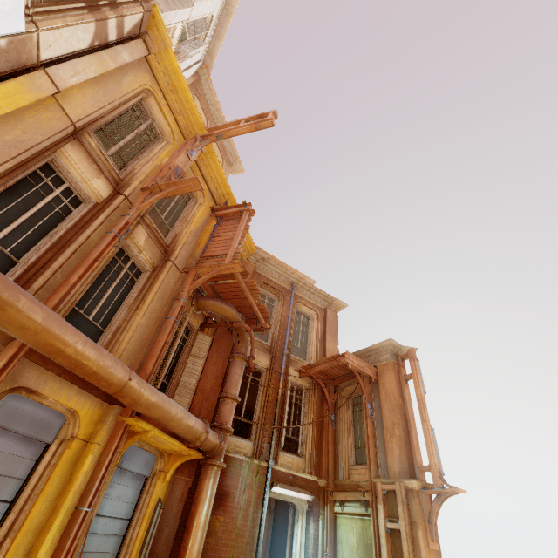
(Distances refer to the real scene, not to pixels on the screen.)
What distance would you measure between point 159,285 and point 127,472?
4538 millimetres

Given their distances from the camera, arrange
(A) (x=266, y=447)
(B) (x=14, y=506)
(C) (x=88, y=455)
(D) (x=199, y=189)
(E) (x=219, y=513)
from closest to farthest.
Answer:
(B) (x=14, y=506)
(C) (x=88, y=455)
(D) (x=199, y=189)
(E) (x=219, y=513)
(A) (x=266, y=447)

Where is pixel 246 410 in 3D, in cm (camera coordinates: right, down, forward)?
(-207, 830, 1766)

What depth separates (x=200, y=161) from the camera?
33.4ft

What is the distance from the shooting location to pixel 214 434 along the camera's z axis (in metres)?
7.71

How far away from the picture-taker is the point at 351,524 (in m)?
8.87

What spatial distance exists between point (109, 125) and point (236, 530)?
37.7 ft

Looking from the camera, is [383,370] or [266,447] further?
[383,370]

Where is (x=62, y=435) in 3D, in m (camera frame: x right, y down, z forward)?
(-4.00, 2.89, 5.15)

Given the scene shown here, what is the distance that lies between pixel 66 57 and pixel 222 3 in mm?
10603

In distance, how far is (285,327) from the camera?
12992 mm

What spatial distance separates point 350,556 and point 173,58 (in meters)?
15.9

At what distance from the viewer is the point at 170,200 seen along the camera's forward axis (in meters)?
9.27

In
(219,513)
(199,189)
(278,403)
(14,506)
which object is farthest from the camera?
(278,403)

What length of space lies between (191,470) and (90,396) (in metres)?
4.11

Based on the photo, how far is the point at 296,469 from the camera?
10.1 m

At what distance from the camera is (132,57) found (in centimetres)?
728

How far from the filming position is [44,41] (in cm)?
491

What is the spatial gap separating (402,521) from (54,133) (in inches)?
485

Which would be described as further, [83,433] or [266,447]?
[266,447]

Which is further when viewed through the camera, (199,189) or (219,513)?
(219,513)

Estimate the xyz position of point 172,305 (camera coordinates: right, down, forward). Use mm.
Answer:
(-3049, 759, 7965)

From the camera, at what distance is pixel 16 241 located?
5004 millimetres
